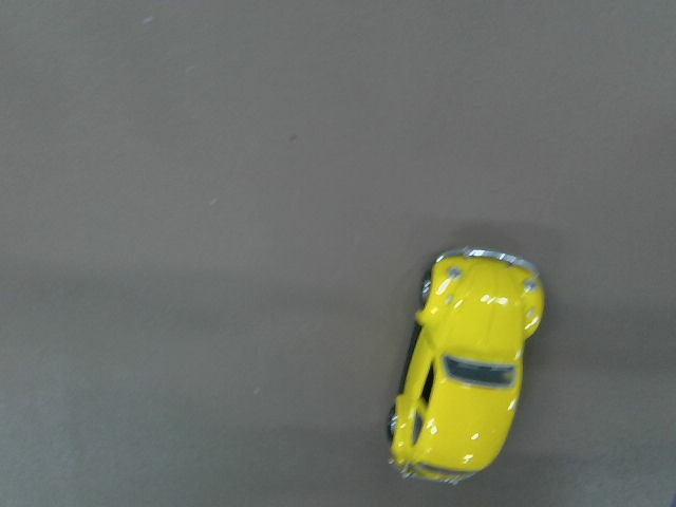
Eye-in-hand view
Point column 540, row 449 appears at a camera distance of 251 millimeters.
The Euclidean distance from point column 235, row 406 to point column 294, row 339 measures 48 millimeters.
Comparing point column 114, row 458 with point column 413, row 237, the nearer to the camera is point column 413, row 237.
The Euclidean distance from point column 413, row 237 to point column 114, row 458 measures 193 millimeters.
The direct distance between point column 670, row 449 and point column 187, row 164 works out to 276 millimeters.
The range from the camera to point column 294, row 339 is 232 millimeters.
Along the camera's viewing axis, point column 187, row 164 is 205 millimeters out.
